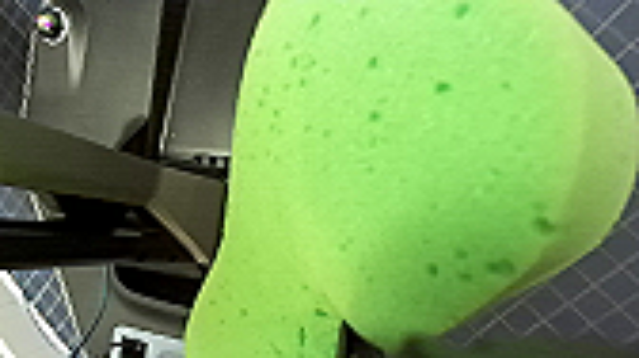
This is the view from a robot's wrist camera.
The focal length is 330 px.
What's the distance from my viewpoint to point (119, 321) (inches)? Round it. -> Approx. 18 inches.
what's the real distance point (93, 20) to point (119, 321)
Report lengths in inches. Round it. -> Approx. 17 inches.
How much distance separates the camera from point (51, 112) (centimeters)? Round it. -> Approx. 48 centimeters.
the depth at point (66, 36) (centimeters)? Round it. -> Approx. 47 centimeters.
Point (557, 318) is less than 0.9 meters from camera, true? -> Yes.
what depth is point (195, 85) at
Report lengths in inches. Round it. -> Approx. 18 inches.
